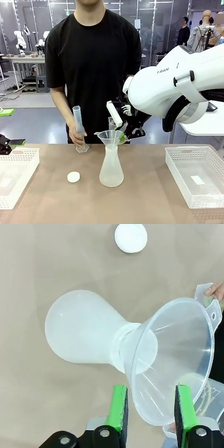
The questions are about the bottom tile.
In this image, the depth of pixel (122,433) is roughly 11.2cm.
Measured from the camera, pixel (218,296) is 42.4cm away.
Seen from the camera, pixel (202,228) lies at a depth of 44.8cm.
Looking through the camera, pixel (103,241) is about 36.5cm away.
